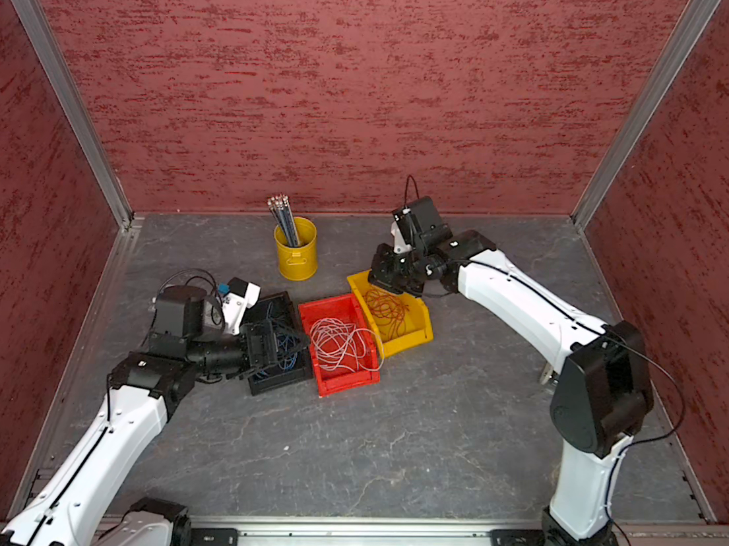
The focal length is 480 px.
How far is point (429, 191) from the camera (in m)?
1.21
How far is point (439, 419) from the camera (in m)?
0.90
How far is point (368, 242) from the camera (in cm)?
119.4
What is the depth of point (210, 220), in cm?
122.2
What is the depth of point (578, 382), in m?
0.49
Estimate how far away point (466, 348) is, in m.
1.00
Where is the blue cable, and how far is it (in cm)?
(284, 343), 94.9 cm
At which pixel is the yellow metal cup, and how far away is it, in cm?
(301, 262), 104.4 cm
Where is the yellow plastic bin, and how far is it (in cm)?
(401, 321), 103.7 cm
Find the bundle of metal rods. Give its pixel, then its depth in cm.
(280, 204), 100.7 cm
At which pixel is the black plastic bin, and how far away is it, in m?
(291, 351), 0.697 m
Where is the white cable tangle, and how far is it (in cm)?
(360, 422), 89.8 cm
